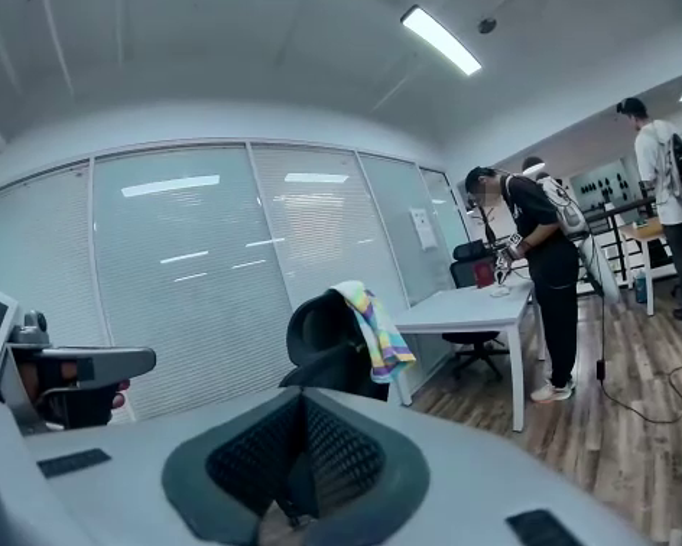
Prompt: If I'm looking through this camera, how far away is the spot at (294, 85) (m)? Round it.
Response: ~1.8 m

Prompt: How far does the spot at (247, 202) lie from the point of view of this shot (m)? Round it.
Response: ~1.3 m

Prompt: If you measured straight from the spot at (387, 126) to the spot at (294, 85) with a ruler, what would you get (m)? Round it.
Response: ~1.3 m

